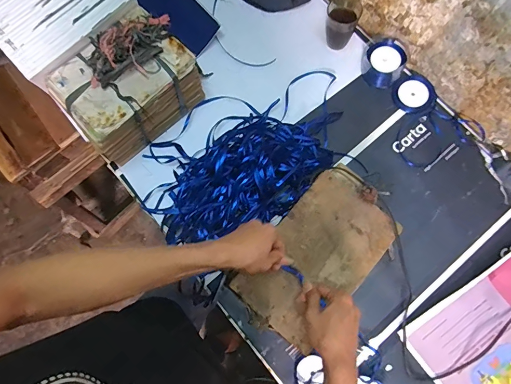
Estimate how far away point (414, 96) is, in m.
0.715
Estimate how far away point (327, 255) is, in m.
0.540
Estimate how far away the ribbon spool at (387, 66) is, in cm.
71.1
